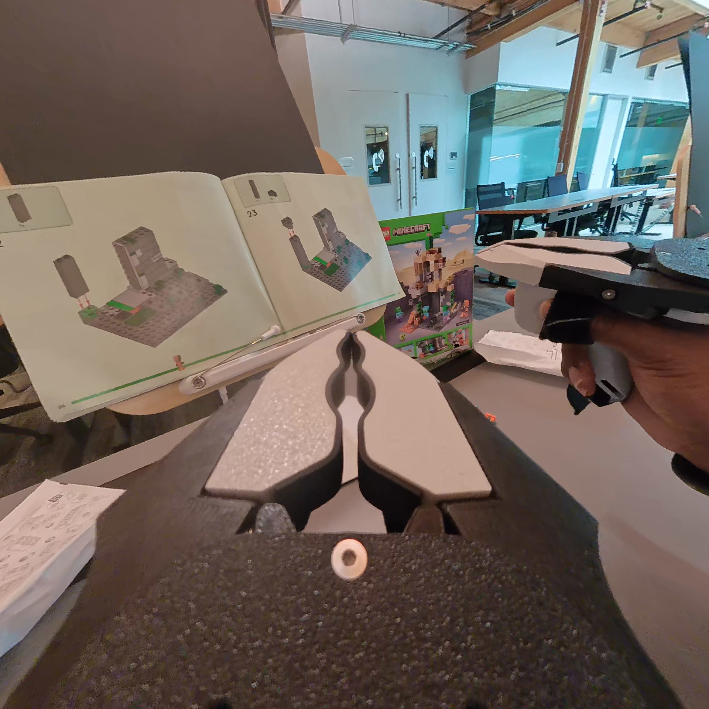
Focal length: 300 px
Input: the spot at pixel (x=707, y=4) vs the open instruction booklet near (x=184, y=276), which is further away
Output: the spot at pixel (x=707, y=4)
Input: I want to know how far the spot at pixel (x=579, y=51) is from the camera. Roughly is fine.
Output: 150 in
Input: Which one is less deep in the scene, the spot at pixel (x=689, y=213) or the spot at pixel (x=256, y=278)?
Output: the spot at pixel (x=256, y=278)
